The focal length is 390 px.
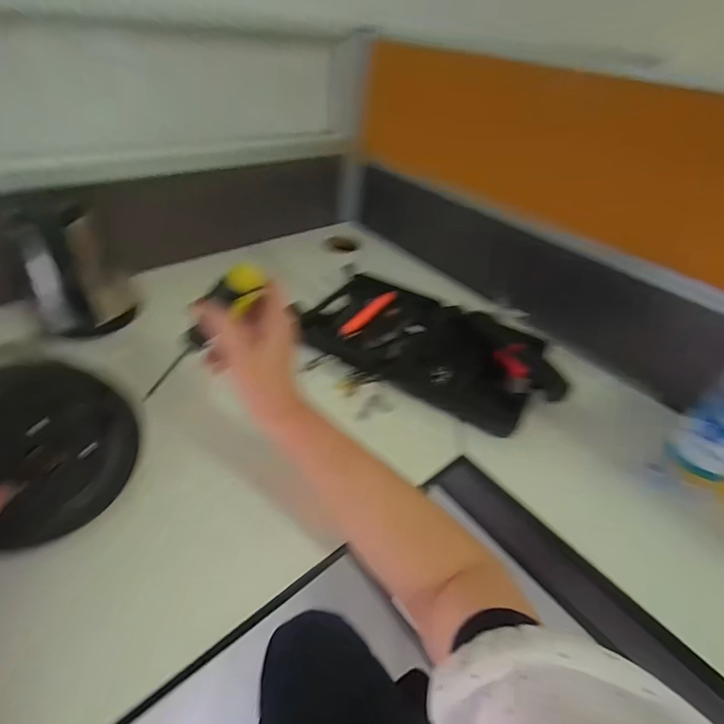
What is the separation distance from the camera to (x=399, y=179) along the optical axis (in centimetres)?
73.4

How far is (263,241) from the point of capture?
73.5 cm

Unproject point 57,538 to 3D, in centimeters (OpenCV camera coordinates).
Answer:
(-25.7, 14.9, 33.2)

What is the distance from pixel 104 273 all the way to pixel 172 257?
108 mm

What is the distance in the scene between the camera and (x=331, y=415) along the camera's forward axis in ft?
1.608

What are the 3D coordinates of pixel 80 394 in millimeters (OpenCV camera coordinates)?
(-236, 27, 330)

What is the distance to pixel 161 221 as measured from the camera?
575 mm

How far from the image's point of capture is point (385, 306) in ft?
2.059

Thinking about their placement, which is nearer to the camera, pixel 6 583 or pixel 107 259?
pixel 6 583

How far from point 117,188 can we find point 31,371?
0.314 metres

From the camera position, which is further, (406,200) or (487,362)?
(406,200)

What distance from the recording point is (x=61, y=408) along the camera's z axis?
0.321 m

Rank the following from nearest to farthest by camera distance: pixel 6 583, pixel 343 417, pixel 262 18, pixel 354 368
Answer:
pixel 6 583 < pixel 343 417 < pixel 354 368 < pixel 262 18

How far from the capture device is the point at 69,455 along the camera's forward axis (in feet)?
1.082

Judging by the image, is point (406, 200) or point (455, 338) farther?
point (406, 200)

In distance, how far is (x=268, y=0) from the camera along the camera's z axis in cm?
60.4

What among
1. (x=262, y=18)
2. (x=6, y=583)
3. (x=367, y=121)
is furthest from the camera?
(x=367, y=121)

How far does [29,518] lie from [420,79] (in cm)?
79.9

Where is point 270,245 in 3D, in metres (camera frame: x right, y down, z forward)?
(-0.173, -0.220, 0.741)

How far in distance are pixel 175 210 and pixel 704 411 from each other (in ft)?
2.318

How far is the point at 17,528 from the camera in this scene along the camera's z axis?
12.07 inches

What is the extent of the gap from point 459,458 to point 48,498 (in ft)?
1.286

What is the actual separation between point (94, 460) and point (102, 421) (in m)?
0.035
